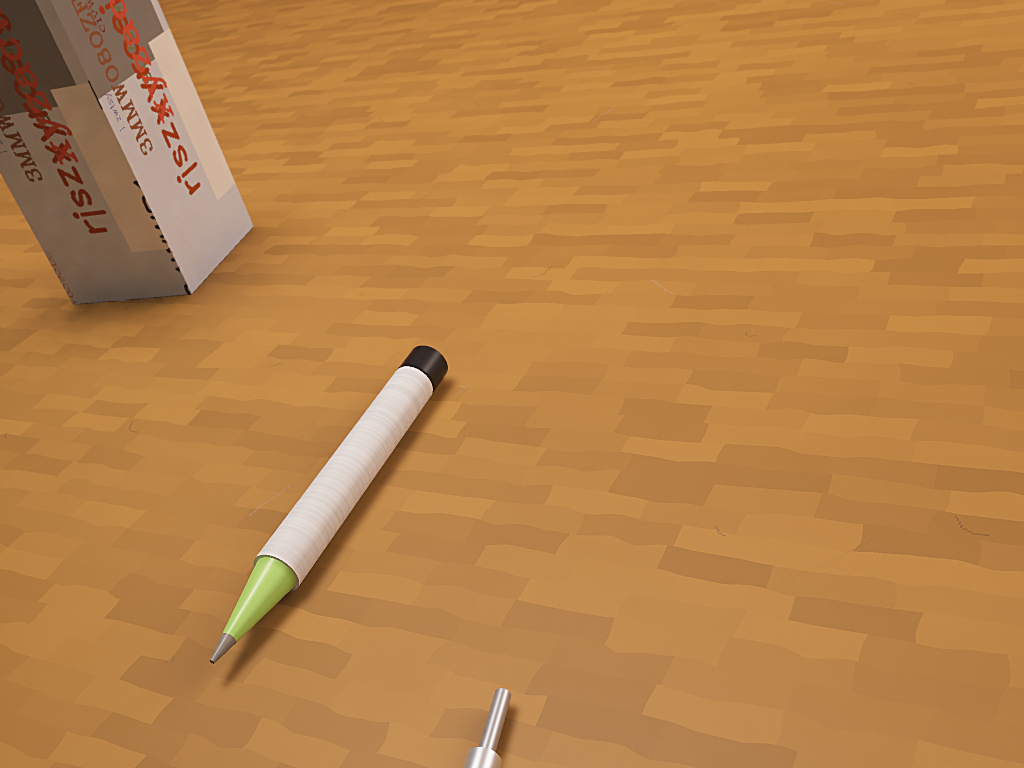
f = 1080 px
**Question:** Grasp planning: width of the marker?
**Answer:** 1.4 cm

